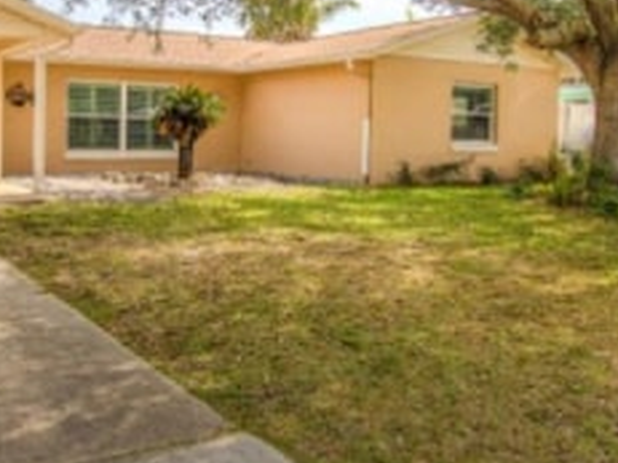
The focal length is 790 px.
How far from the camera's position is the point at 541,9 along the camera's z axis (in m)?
11.1

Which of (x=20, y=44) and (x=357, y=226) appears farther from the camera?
(x=20, y=44)

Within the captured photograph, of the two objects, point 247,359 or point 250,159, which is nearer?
point 247,359

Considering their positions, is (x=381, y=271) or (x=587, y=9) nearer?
(x=381, y=271)

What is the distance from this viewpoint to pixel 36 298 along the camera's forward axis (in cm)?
550

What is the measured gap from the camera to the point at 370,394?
4.04 meters

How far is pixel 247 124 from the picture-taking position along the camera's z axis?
18.1 metres

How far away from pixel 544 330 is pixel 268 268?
240 centimetres

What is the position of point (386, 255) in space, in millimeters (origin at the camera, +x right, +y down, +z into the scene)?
(708, 200, 7676)

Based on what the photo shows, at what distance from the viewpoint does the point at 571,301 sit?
615 centimetres

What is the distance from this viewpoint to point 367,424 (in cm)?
368

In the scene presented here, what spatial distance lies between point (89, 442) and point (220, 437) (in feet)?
1.77

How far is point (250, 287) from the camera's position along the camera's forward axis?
613 centimetres

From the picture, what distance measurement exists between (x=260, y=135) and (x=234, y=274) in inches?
452

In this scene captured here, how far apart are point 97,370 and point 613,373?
2.76 metres

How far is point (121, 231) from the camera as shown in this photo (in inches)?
333

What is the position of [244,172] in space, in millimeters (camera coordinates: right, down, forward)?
(-1488, -1364, 17773)

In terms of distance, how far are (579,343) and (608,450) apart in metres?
1.58

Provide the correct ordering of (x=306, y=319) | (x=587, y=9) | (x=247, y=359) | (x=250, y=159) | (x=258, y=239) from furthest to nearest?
(x=250, y=159) > (x=587, y=9) > (x=258, y=239) > (x=306, y=319) > (x=247, y=359)

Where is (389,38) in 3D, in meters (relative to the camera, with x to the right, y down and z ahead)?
(1.49, -3.69, 14.95)

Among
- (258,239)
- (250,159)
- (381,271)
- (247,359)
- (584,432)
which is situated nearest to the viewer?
(584,432)

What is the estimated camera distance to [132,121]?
16400mm

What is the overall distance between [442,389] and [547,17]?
8.36 meters
